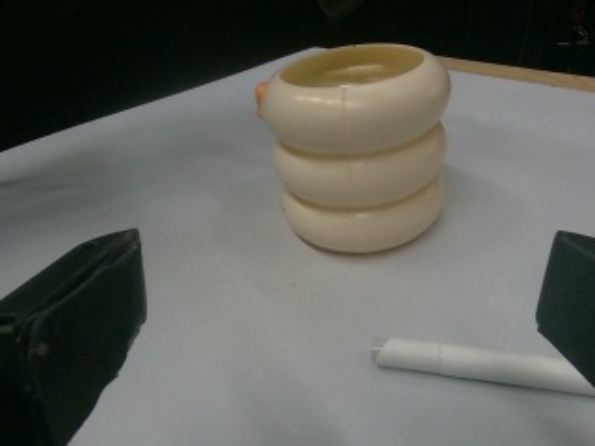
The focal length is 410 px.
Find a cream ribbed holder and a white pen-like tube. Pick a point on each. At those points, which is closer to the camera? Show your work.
Cream ribbed holder: at (352, 104), depth ≈ 18.5 cm
White pen-like tube: at (527, 370), depth ≈ 15.7 cm
Compare the depths: 15.7 < 18.5
Closer: white pen-like tube
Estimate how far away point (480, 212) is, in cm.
25.5
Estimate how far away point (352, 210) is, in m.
0.219
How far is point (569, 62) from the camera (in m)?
1.524
